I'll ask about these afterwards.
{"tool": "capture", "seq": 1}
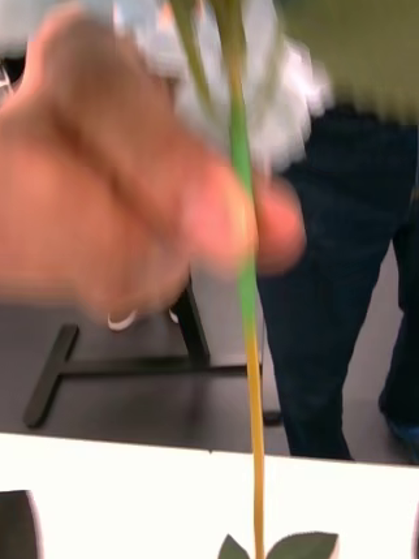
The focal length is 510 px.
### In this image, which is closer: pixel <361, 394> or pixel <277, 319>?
pixel <277, 319>

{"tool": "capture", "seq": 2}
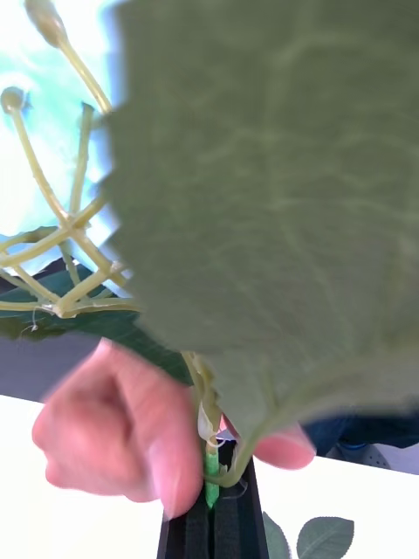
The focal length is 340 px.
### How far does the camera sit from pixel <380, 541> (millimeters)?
352 millimetres

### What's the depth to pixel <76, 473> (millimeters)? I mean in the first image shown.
542 millimetres

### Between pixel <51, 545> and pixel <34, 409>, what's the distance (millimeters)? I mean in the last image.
203 millimetres

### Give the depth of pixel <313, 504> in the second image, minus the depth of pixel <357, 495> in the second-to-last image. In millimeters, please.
-86 millimetres

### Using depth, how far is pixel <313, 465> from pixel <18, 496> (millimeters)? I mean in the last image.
365 millimetres

